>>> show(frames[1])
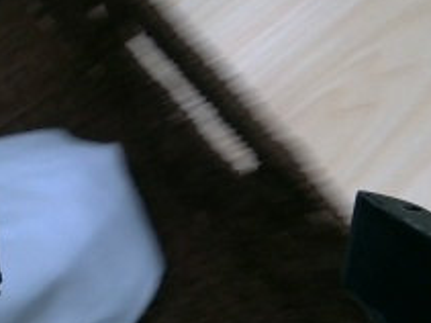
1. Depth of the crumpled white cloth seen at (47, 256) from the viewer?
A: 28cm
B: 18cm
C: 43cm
B
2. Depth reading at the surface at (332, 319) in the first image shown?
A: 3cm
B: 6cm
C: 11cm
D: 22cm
D
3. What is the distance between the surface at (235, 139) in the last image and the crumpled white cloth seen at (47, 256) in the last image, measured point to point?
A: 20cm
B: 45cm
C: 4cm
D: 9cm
D
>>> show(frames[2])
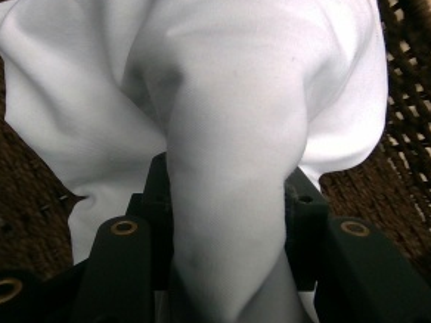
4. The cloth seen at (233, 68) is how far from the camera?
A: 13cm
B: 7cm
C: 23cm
B
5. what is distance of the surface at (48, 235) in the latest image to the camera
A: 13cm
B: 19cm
B
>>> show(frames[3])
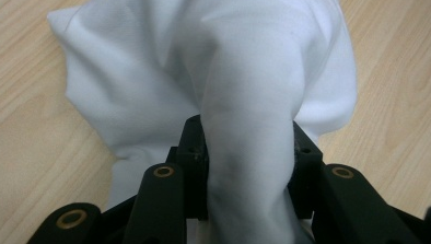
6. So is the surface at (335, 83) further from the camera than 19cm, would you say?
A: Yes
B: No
B
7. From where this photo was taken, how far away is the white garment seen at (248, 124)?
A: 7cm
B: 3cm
A
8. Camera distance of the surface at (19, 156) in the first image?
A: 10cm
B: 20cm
B
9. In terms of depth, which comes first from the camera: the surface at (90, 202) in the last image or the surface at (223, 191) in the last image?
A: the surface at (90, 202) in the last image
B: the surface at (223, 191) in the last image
B
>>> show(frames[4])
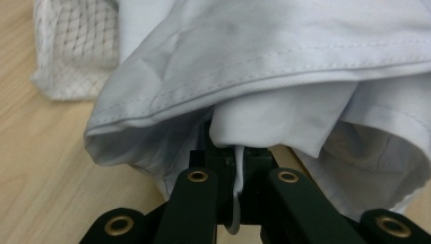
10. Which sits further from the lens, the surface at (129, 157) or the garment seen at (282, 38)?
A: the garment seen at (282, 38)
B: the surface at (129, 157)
B
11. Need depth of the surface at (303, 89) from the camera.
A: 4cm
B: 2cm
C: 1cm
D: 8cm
D
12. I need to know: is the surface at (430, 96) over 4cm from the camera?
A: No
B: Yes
B
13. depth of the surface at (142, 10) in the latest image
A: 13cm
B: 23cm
A
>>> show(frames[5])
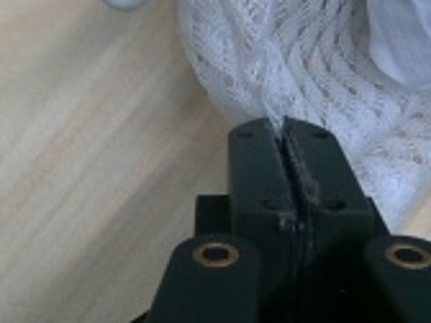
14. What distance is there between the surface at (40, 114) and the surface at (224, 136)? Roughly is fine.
4cm
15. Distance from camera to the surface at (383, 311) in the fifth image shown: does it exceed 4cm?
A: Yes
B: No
A
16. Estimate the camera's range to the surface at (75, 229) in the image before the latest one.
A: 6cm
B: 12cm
B
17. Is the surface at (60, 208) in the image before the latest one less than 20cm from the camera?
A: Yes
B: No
A
